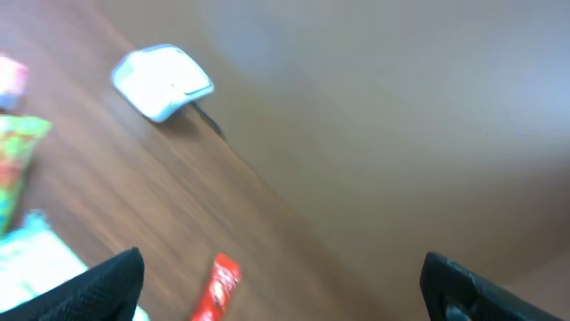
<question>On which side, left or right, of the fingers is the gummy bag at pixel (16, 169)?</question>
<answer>left</answer>
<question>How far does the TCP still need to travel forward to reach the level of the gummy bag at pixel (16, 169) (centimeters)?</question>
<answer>12.1 centimeters</answer>
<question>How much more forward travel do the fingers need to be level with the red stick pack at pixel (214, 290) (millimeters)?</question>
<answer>159 millimeters</answer>
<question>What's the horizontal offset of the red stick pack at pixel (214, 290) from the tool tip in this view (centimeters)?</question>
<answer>left 7.7 centimeters</answer>
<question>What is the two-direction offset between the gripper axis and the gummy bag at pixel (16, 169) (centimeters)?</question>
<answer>left 20.2 centimeters, then down 2.6 centimeters</answer>
